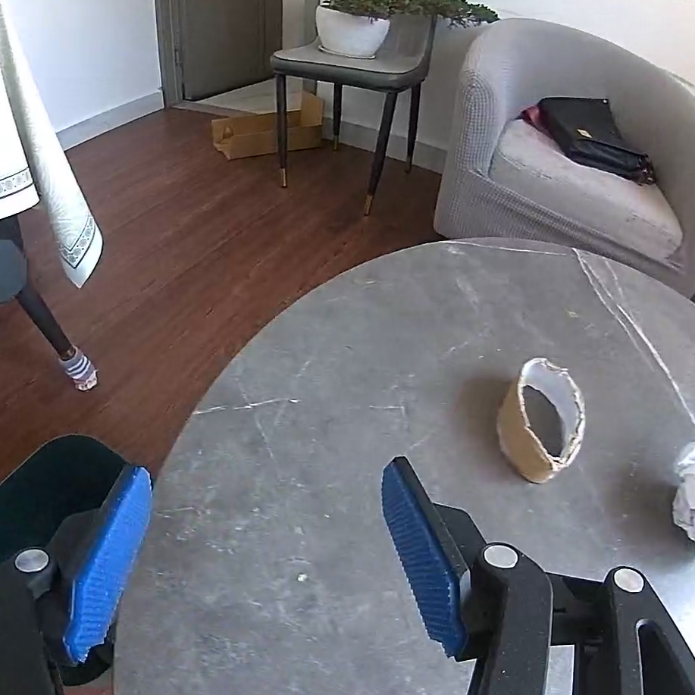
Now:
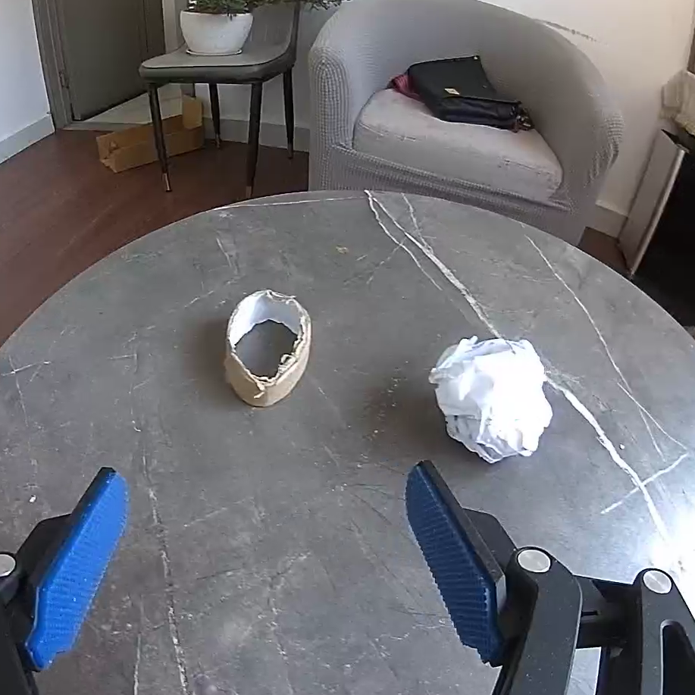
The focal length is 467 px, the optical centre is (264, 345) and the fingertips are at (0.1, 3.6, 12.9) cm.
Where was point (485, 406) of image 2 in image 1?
out of view
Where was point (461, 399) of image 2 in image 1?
out of view
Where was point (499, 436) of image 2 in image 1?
out of view
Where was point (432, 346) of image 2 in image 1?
[656, 432]
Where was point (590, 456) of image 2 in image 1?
out of view
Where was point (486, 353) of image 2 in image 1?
out of view
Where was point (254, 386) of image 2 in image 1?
[546, 465]
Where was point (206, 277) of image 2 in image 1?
[455, 324]
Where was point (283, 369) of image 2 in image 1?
[570, 450]
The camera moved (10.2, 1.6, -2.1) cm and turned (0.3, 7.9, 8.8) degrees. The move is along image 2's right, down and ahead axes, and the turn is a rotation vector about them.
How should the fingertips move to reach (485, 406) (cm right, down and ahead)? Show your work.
Match in image 1: out of view, so can't triangulate
Depth ~ 16.1 cm
Right of the camera ~ 8.3 cm
Down from the camera ~ 2.3 cm
Offset = (right, down, depth) - fingertips = (8.3, 2.3, 16.1) - (0.1, 3.6, 12.9) = (8.2, -1.3, 3.2) cm
Between the fingers? no
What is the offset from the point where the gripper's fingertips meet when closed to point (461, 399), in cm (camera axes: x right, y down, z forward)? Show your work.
Match in image 1: out of view, so can't triangulate
Depth ~ 17.0 cm
Right of the camera ~ 7.7 cm
Down from the camera ~ 2.1 cm
Offset = (right, down, depth) - fingertips = (7.7, 2.1, 17.0) - (0.1, 3.6, 12.9) = (7.6, -1.5, 4.1) cm
Between the fingers? no
